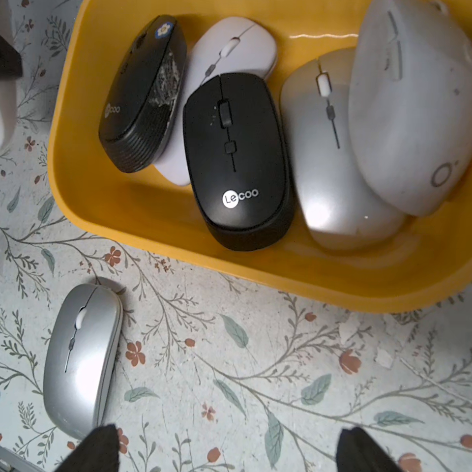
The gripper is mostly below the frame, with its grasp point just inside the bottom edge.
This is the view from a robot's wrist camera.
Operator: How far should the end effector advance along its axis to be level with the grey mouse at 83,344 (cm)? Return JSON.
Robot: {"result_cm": 13.1}
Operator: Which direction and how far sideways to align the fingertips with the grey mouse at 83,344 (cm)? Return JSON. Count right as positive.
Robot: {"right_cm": -11.3}
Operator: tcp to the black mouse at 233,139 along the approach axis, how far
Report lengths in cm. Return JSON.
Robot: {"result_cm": 13.5}
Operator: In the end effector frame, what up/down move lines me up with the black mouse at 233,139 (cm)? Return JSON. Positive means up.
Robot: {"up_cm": 5.8}
